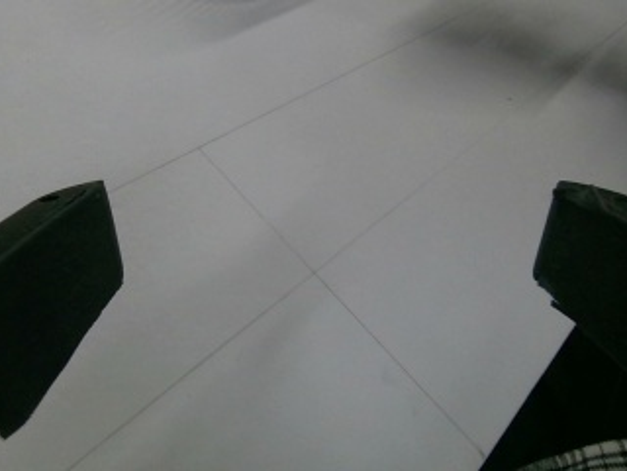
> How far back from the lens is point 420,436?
Its depth is about 7.0 inches.
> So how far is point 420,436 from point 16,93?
Around 10.2 inches.
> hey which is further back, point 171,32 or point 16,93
It's point 171,32.
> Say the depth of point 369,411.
Roughly 7.1 inches.
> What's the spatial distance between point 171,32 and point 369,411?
The distance is about 9.9 inches.
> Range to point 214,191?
Roughly 8.5 inches.
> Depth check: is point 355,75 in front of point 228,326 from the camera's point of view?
no
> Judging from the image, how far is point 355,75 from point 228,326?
roughly 7.6 inches
